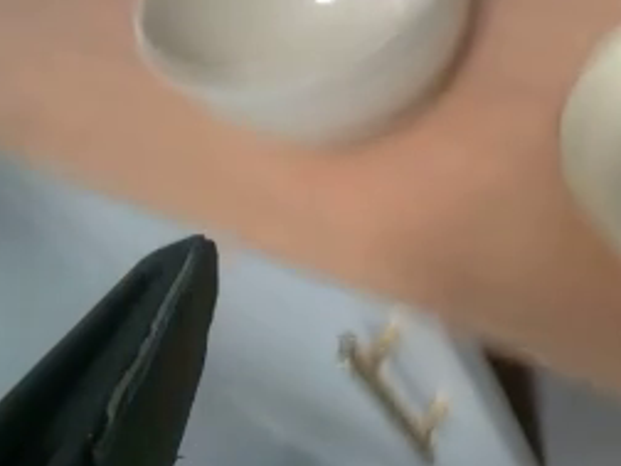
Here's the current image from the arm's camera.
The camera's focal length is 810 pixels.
Input: Which one is deeper in the image, pixel 402,410 or pixel 469,94? Answer in a sentence.
Output: Measured from the camera, the farther of pixel 469,94 and pixel 402,410 is pixel 402,410.
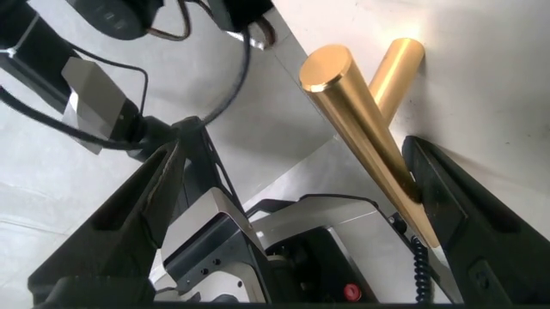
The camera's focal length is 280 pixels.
Input: Which one is deeper in the image, pixel 223,282 or pixel 165,56? Answer in a sentence.
Output: Measured from the camera, the farther of pixel 165,56 and pixel 223,282 is pixel 165,56.
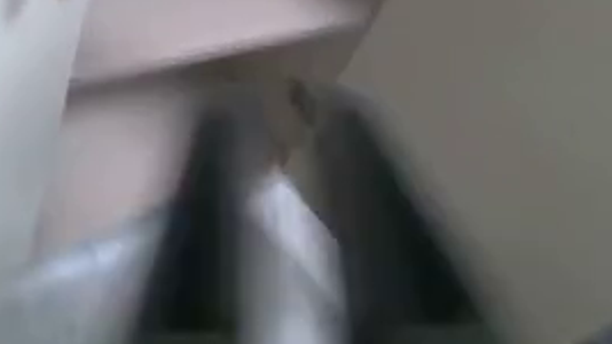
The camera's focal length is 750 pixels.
Input: Which one is deeper in the image, pixel 521,14 or pixel 113,237? Answer in a sentence.
Output: Measured from the camera, the farther of pixel 113,237 and pixel 521,14 is pixel 113,237.
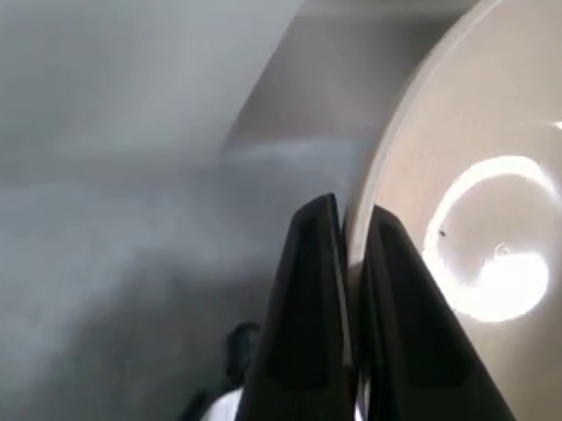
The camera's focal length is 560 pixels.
Input: Which one is deeper in the image, pixel 86,141 or pixel 325,100? Answer in a sentence.
Output: Measured from the camera, the farther of pixel 325,100 and pixel 86,141 is pixel 325,100.
